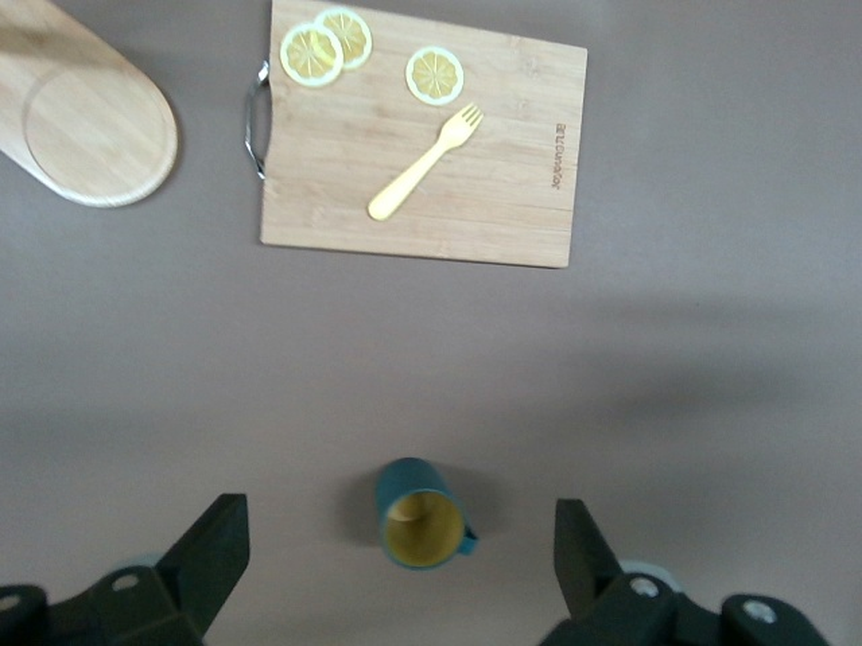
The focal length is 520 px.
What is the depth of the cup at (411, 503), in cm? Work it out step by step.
True size: about 11.2 cm
Edges: (392, 463), (440, 564)
Apparent size = sqrt((440 - 392)^2 + (564 - 463)^2) = 112 px
Distance = focal length * true size / apparent size = 520 * 11.2 / 112 = 52.0 cm
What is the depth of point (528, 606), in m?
0.633
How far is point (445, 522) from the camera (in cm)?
54.2
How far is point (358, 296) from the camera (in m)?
0.555
